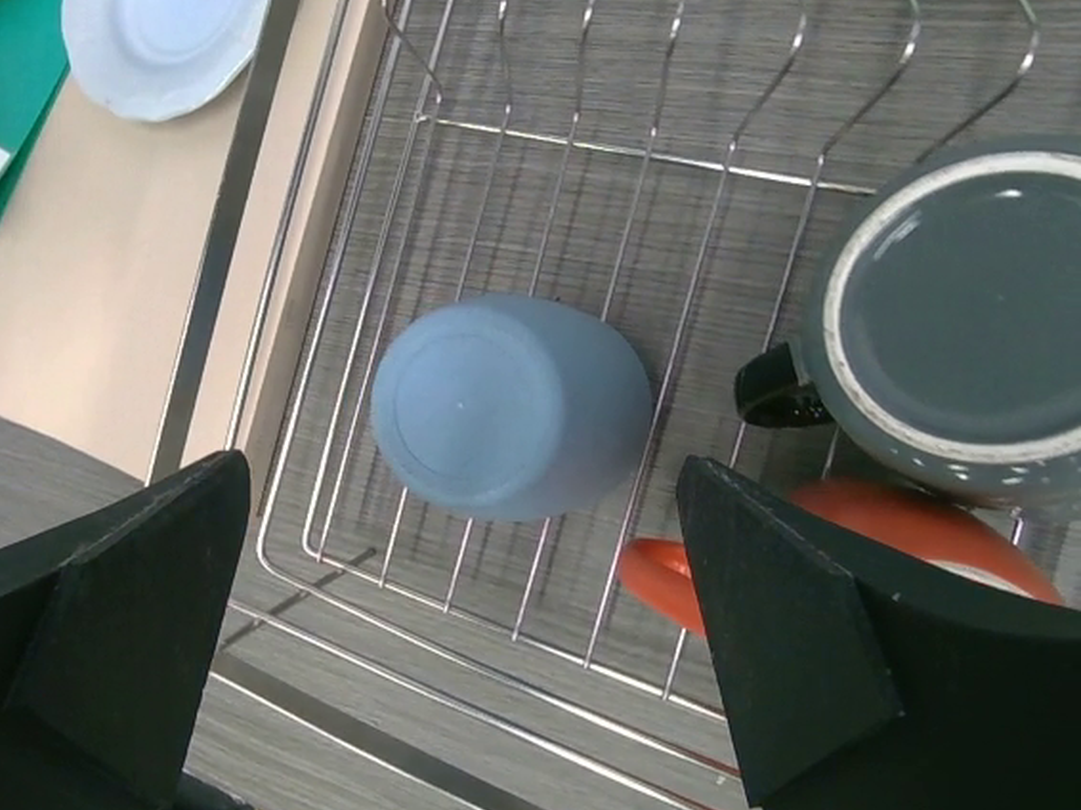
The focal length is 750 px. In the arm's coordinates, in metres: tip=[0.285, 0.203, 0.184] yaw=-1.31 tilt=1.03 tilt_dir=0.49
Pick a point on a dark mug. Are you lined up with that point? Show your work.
Dark mug: at (978, 319)
Where the gripper would land if it went straight down: (513, 472)
Error right in the image ≈ 0.104 m
Error up in the image ≈ 0.034 m
Image right, in the arm's axes = (cos(yaw), sin(yaw)) = (cos(-1.31), sin(-1.31)) = (0.258, -0.966)
Image up, in the arm's axes = (-sin(yaw), cos(yaw)) = (0.966, 0.258)
Move = error right * image right + error up * image up = 0.104 * (0.258, -0.966) + 0.034 * (0.966, 0.258) = (0.060, -0.092) m
New position = tip + move = (0.285, 0.203) + (0.060, -0.092) = (0.345, 0.111) m
Length of the move = sqrt(0.060^2 + (-0.092)^2) = 0.110 m
Lined up (within 0.02 m)? 0.110 >= 0.02, so no
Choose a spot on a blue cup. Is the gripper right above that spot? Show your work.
Blue cup: at (508, 405)
Where the gripper would land if it went straight down: (513, 472)
Error right in the image ≈ -0.001 m
Error up in the image ≈ 0.016 m
Image right, in the arm's axes = (cos(yaw), sin(yaw)) = (cos(-1.31), sin(-1.31)) = (0.258, -0.966)
Image up, in the arm's axes = (-sin(yaw), cos(yaw)) = (0.966, 0.258)
Move = error right * image right + error up * image up = -0.001 * (0.258, -0.966) + 0.016 * (0.966, 0.258) = (0.015, 0.005) m
New position = tip + move = (0.285, 0.203) + (0.015, 0.005) = (0.300, 0.208) m
Length of the move = sqrt(0.015^2 + 0.005^2) = 0.016 m
Lined up (within 0.02 m)? 0.016 < 0.02, so yes
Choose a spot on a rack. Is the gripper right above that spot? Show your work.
Rack: at (239, 193)
Where the gripper would land if it went straight down: (513, 472)
Error right in the image ≈ -0.101 m
Error up in the image ≈ 0.090 m
Image right, in the arm's axes = (cos(yaw), sin(yaw)) = (cos(-1.31), sin(-1.31)) = (0.258, -0.966)
Image up, in the arm's axes = (-sin(yaw), cos(yaw)) = (0.966, 0.258)
Move = error right * image right + error up * image up = -0.101 * (0.258, -0.966) + 0.090 * (0.966, 0.258) = (0.061, 0.121) m
New position = tip + move = (0.285, 0.203) + (0.061, 0.121) = (0.346, 0.324) m
Length of the move = sqrt(0.061^2 + 0.121^2) = 0.136 m
Lined up (within 0.02 m)? 0.136 >= 0.02, so no
